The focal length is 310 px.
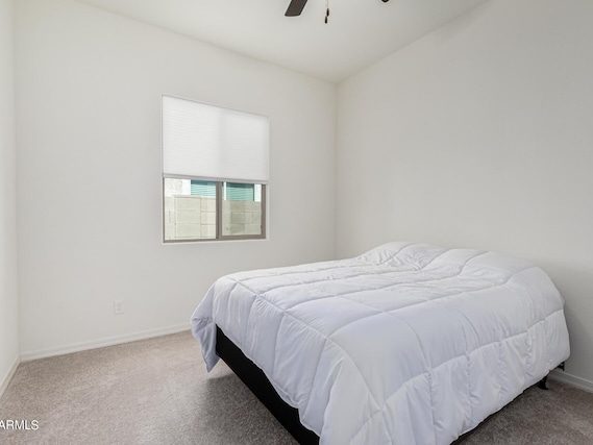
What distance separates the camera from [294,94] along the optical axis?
3780mm

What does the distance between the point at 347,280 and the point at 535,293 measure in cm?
113

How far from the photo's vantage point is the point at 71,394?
1966 millimetres

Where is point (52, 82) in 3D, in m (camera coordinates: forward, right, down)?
(2.49, -1.94, -1.11)

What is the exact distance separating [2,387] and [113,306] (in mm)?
865

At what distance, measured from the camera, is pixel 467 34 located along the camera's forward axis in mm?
2691

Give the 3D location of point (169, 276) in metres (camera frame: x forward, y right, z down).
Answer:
(3.03, -1.24, 0.53)

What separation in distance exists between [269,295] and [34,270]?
2.07m

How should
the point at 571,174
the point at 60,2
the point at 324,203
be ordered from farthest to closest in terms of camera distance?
the point at 324,203 > the point at 60,2 > the point at 571,174

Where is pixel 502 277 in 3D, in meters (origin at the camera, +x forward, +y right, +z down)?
(1.93, 1.29, 0.35)

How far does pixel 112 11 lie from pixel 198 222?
201 centimetres

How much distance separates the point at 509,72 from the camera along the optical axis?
7.94 ft

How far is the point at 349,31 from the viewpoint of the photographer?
296 centimetres

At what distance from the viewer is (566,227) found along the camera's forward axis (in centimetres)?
214

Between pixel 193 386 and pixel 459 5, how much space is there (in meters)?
3.60

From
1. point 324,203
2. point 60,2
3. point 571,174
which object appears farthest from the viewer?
point 324,203

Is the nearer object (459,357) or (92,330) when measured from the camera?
(459,357)

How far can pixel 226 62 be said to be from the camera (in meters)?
3.29

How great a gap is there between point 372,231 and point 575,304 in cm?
190

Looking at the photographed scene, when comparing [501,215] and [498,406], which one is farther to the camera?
[501,215]

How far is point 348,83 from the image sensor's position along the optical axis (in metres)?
3.97

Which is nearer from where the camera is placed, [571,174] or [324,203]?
[571,174]

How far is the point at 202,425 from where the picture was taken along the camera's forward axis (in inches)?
65.8
